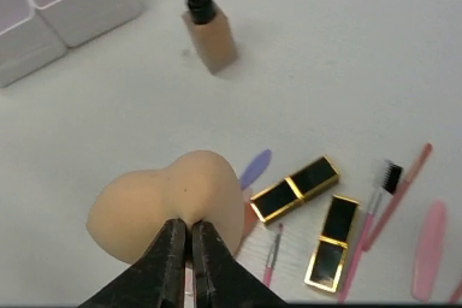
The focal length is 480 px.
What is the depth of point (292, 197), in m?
0.39
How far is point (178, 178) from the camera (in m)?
0.15
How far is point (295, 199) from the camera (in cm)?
38.4
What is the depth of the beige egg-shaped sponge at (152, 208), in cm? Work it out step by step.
Actual span ~ 5.5 cm
Opposite edges: (88, 215), (246, 198)
Span in the image = sqrt((246 - 88)**2 + (215 - 198)**2) = 159 px
Distance from the camera = focal length * actual span / span in the image = 480 * 5.5 / 159 = 16.6 cm
